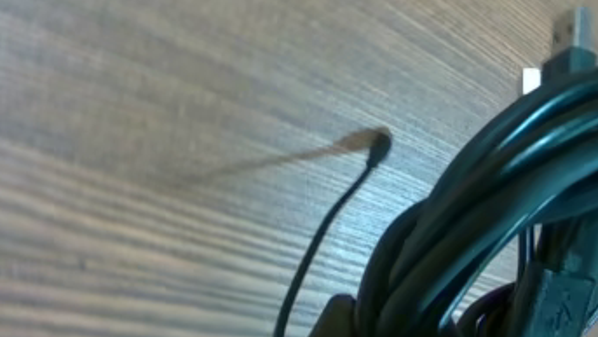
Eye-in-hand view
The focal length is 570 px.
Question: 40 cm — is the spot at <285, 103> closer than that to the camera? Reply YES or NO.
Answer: YES.

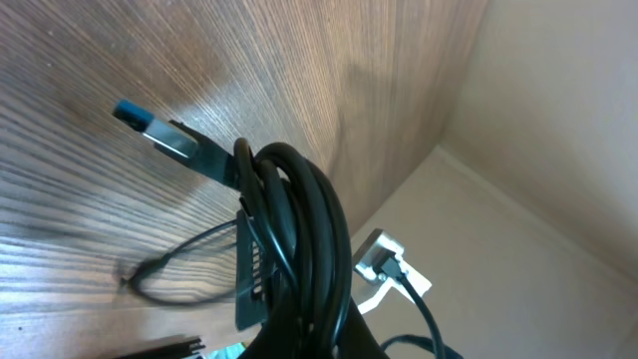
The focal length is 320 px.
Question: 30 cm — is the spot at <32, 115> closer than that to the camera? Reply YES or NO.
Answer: YES.

